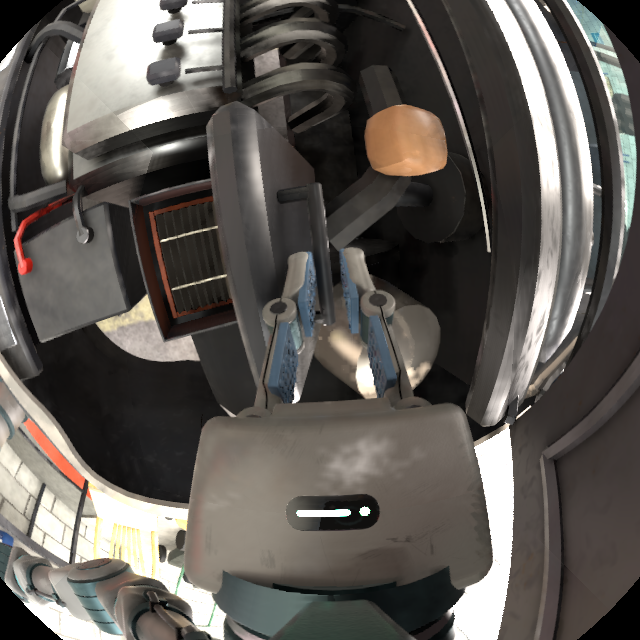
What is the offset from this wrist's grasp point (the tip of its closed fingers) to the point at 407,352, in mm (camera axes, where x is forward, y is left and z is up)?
(212, -124, -69)

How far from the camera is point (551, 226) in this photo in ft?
0.688

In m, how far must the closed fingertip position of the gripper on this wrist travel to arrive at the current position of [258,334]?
0.049

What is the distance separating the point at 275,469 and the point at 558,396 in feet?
1.174

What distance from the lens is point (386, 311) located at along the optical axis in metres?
0.097

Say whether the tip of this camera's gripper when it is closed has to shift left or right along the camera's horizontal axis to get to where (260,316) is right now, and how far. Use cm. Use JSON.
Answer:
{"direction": "left", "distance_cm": 3.7}

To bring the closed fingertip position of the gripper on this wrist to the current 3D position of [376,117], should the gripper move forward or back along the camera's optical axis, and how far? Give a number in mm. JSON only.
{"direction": "forward", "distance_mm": 65}

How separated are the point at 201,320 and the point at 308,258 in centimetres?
28.2

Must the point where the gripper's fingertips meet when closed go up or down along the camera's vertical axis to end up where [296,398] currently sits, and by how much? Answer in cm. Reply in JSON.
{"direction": "down", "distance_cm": 7.5}

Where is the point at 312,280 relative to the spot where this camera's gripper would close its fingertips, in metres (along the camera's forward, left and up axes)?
(0.003, 0.009, 0.001)

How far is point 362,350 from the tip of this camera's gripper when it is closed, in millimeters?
225

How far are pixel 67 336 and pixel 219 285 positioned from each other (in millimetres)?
673

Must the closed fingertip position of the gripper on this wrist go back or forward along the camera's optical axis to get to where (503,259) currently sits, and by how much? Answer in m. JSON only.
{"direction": "forward", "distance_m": 0.112}

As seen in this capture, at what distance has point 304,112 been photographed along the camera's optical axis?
36.0cm

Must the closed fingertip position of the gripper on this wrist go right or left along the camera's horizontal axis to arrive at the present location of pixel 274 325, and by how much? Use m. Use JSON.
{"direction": "left", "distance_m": 0.023}

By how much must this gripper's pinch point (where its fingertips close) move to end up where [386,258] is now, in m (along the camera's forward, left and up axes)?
(0.386, -0.142, 0.115)

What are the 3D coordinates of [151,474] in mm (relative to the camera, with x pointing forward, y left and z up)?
(385, 376, -344)

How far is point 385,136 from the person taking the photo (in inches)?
7.79

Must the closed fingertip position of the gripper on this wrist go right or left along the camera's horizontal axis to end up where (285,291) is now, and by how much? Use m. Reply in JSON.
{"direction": "left", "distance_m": 0.020}

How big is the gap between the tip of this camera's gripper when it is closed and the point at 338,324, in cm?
26.1
